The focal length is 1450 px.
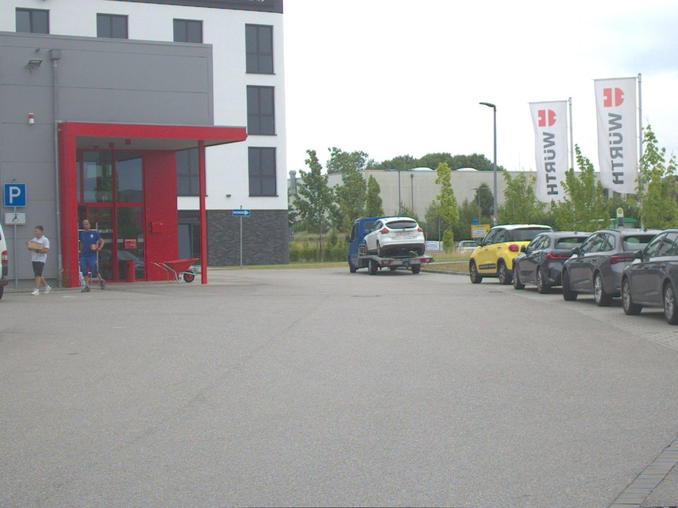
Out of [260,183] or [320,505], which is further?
[260,183]

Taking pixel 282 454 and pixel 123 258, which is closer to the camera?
pixel 282 454

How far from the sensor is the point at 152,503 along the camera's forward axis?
8.10m

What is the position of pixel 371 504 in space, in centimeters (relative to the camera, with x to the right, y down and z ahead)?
(18, 138, 806)

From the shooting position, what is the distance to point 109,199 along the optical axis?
47.7m

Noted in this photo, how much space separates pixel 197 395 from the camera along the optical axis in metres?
13.4

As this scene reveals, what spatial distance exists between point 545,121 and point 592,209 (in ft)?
19.0

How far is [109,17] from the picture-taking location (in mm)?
71040

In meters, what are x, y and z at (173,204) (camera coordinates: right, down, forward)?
(-5.08, -1.51, 44.63)

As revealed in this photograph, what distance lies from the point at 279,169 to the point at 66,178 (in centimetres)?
3786

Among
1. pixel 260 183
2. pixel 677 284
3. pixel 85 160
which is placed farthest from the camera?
pixel 260 183

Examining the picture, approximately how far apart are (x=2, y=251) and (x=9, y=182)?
20.4ft

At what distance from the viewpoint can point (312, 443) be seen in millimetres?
10315

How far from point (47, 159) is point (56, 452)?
29.3m

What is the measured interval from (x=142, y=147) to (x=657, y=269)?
23.7 m

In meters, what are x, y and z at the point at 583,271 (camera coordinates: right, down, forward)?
(4.99, 0.35, 29.64)

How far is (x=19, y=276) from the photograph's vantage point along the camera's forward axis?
32.1 metres

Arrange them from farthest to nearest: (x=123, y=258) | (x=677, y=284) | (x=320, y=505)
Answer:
1. (x=123, y=258)
2. (x=677, y=284)
3. (x=320, y=505)

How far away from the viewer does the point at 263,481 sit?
8.67 metres

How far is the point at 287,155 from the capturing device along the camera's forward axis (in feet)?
250

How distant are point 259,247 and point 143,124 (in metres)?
36.2

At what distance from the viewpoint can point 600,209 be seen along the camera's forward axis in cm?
5201

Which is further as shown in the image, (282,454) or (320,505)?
(282,454)
